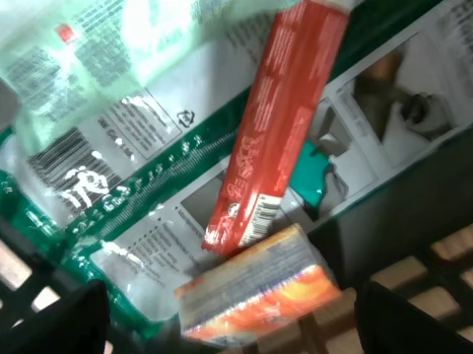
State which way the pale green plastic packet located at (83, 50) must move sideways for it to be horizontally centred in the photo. right
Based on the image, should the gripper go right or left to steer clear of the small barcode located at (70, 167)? right
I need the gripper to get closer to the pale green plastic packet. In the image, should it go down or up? up
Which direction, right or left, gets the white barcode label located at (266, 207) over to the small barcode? left
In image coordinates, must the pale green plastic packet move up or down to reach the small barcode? down
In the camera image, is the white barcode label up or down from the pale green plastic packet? down
